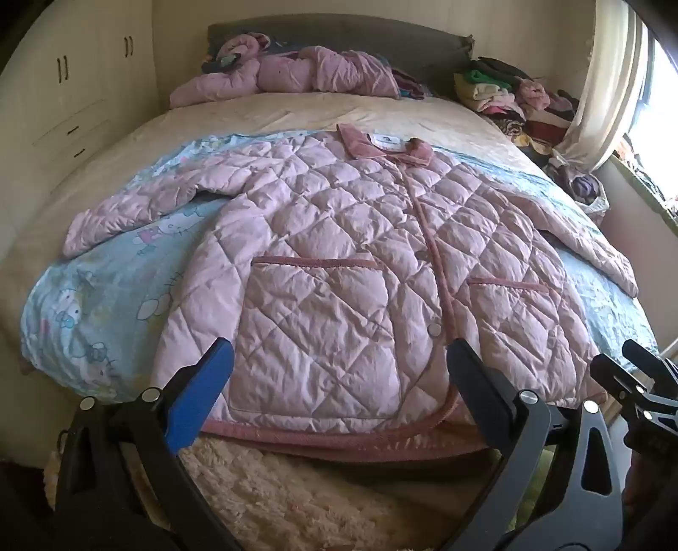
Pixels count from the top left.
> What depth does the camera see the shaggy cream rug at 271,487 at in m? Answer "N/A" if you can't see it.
about 0.156m
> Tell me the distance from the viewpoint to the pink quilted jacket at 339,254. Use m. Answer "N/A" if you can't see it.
about 0.293m
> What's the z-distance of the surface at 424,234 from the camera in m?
about 0.337m
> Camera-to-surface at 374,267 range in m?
about 0.280m
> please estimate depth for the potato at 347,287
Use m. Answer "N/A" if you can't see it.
N/A
